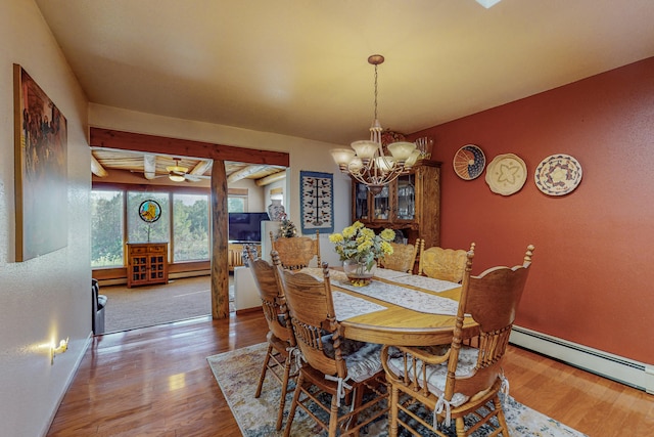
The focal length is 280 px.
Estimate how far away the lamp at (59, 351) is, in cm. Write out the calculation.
Edges: (67, 337), (51, 364)
True size ≈ 22.1 cm
Size in pixels = √((67 - 51)² + (364 - 337)²) = 31 px
Depth = focal length · true size / size in pixels = 280 · 22.1 / 31 = 199.6 cm
